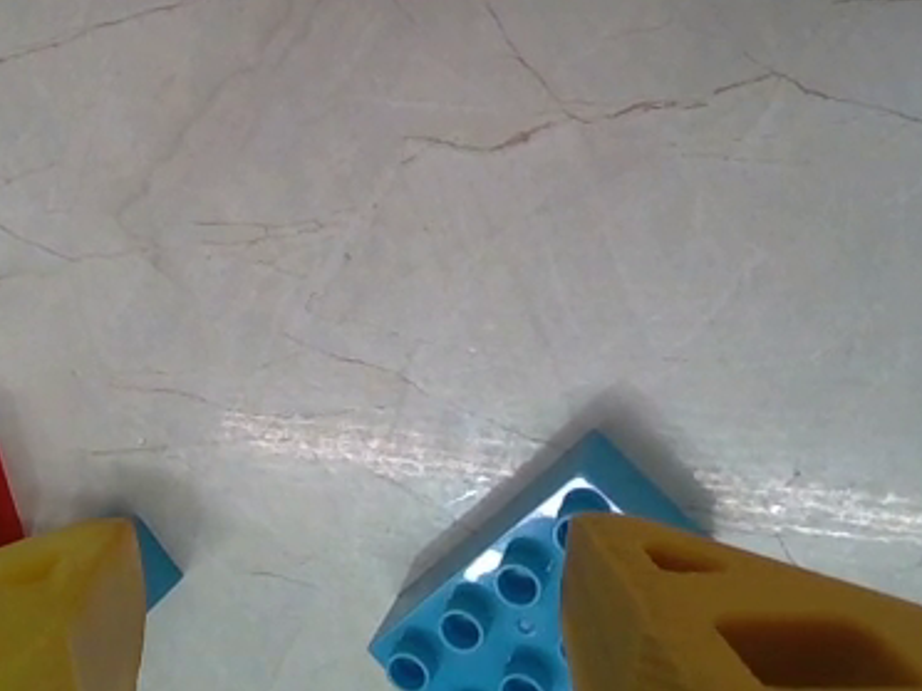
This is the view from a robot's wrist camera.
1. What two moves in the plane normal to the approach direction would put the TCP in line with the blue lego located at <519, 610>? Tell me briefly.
Approximately 33 millimeters to the right and 76 millimeters down.
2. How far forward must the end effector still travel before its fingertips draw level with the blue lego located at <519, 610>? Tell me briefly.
It's 62 millimeters.
